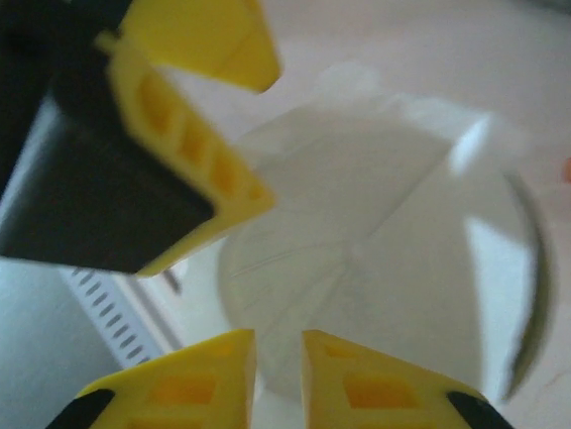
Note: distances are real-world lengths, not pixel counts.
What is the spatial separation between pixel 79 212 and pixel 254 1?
0.10 metres

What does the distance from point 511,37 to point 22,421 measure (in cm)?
50.8

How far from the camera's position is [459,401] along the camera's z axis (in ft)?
0.20

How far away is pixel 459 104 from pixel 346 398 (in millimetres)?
263

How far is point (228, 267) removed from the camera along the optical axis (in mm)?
136

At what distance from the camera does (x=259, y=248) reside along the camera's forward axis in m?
0.15

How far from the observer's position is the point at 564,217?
266 mm

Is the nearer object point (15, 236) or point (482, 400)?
point (482, 400)

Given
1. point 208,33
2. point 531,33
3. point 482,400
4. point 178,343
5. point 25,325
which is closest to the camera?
point 482,400

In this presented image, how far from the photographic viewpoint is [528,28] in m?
0.27

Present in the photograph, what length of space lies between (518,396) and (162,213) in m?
0.29

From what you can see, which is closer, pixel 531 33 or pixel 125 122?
pixel 125 122

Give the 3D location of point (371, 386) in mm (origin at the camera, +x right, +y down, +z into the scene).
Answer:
(16, 31, 72)

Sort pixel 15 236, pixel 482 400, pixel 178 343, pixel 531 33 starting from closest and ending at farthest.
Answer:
1. pixel 482 400
2. pixel 15 236
3. pixel 531 33
4. pixel 178 343

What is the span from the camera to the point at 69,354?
0.35 m

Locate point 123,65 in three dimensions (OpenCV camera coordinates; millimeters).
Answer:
(-30, -27, 71)

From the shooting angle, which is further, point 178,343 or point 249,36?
point 178,343

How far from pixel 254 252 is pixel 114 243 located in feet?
0.21

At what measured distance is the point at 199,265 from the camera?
0.13 m

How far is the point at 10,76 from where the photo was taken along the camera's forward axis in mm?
58

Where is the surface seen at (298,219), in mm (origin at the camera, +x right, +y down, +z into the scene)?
(4, 2, 146)

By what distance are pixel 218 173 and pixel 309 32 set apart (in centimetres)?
24.1

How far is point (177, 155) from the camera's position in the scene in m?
0.08
